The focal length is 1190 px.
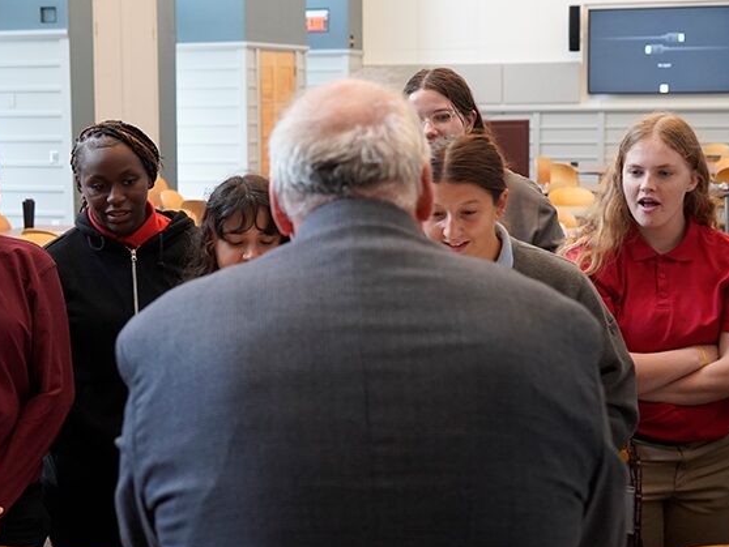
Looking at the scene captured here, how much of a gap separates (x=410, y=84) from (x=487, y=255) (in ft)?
4.14

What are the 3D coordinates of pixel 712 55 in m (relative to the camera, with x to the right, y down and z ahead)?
(4.79, -3.00, 16.48)

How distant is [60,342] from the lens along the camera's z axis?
2789 mm

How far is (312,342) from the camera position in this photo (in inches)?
48.7

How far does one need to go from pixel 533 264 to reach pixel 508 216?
92 cm

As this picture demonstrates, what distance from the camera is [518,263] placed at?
8.00 ft

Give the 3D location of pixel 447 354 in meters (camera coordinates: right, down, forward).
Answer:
(0.09, 0.08, 1.24)

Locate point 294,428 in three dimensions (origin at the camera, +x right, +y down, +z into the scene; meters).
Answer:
(-0.07, 0.16, 1.23)

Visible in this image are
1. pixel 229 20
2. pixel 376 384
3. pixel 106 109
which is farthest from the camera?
pixel 229 20

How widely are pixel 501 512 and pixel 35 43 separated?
33.7 ft

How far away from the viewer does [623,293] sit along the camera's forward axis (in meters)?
3.06

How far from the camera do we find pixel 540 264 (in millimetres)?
2453

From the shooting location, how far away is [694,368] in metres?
2.94

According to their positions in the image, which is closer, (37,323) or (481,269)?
(481,269)

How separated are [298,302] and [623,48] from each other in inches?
642

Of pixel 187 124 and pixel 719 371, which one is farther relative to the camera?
pixel 187 124

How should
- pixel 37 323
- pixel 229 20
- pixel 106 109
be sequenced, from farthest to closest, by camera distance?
pixel 229 20
pixel 106 109
pixel 37 323

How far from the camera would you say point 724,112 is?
16.5 m

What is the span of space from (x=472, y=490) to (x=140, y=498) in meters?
0.39

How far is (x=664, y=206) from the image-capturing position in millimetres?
3021

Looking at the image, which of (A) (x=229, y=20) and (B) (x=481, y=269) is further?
(A) (x=229, y=20)

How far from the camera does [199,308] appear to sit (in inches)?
50.7

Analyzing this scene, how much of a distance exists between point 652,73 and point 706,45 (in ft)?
2.62
